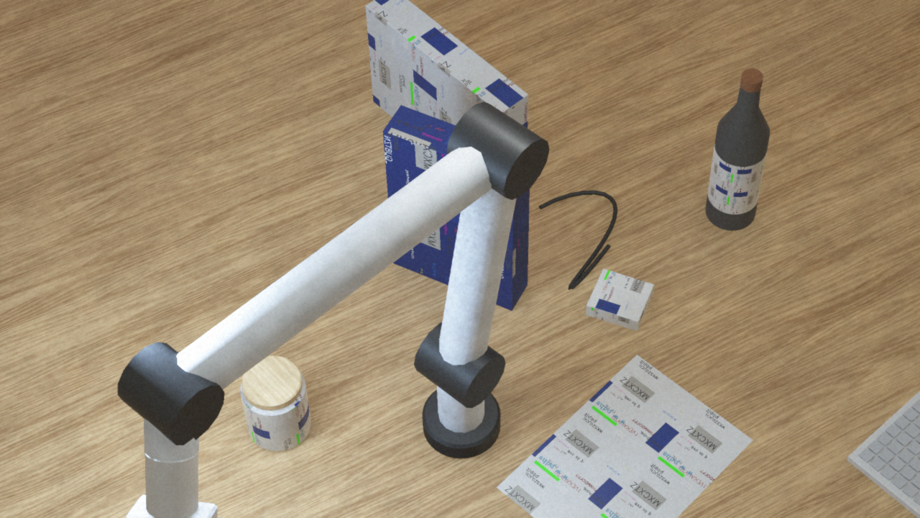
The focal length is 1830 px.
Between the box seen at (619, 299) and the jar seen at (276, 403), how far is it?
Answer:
0.54 metres
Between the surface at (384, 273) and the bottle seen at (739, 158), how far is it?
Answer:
0.55 metres
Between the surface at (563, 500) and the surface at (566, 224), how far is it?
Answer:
0.48 metres
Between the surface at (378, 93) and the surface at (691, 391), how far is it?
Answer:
0.71 metres
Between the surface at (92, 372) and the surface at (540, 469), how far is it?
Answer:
0.66 metres
